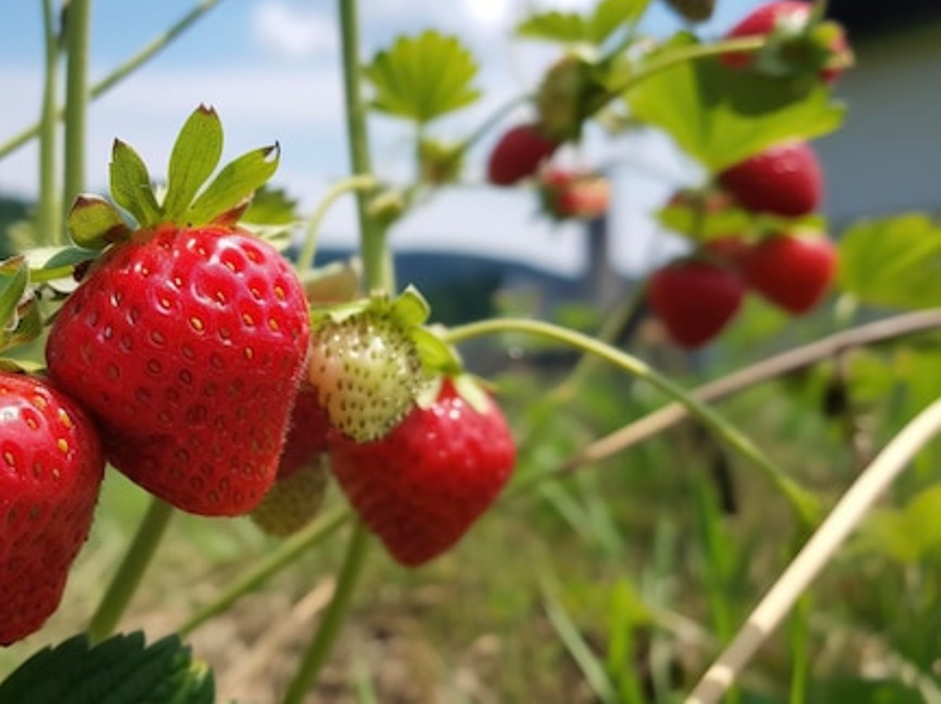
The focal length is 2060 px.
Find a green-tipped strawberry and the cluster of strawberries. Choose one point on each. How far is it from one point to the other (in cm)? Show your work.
Green-tipped strawberry: at (185, 327), depth ~ 26.1 cm
Cluster of strawberries: at (159, 416), depth ~ 25.9 cm
Gap across the image ~ 1.2 cm
Depth gap = 26.1 - 25.9 = 0.2 cm
Straight-line distance = sqrt(gap across the image**2 + depth gap**2) = sqrt(1.2**2 + 0.2**2) = 1.2 cm
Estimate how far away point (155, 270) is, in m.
0.263
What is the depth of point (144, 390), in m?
0.258
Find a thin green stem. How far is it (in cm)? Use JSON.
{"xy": [663, 385], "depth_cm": 33.1}
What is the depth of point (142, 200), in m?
0.268
